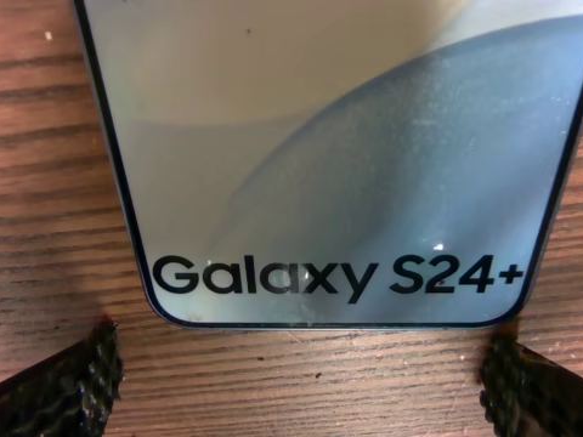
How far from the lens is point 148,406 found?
0.105 m

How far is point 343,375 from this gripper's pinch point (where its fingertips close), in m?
0.011

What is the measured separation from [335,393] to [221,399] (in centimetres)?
3.0

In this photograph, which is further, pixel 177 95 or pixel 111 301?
pixel 111 301

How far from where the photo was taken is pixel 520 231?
0.231 feet

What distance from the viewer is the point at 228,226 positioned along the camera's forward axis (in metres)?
0.073

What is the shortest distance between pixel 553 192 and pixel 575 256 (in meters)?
0.021

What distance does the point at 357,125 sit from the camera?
63 mm

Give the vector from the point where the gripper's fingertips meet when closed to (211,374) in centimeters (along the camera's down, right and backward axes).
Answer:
(0.5, -2.3, -0.3)

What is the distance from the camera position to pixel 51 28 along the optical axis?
0.063 m

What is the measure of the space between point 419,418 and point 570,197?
0.068 metres

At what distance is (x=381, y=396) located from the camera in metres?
0.099

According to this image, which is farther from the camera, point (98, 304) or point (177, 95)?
point (98, 304)

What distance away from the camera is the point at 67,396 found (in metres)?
0.079

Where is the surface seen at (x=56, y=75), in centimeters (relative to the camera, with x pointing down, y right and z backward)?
(-2.4, -3.9, -6.7)

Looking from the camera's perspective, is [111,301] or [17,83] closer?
[17,83]

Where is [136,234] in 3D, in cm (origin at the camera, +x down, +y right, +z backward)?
(0.3, -2.9, -7.5)

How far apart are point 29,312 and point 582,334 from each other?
12.7 centimetres

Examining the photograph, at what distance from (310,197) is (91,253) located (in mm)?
48

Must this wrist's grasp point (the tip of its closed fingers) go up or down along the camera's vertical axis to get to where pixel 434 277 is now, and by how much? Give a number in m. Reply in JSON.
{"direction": "up", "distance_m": 0.023}

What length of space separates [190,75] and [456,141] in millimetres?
43

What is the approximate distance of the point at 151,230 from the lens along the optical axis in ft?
0.243

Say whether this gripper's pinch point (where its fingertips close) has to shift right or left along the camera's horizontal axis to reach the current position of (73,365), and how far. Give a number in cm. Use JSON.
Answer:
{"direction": "left", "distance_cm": 4.7}

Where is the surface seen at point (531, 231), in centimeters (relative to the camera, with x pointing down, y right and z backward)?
(0.2, 4.4, -7.0)

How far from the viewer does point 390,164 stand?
0.215 feet
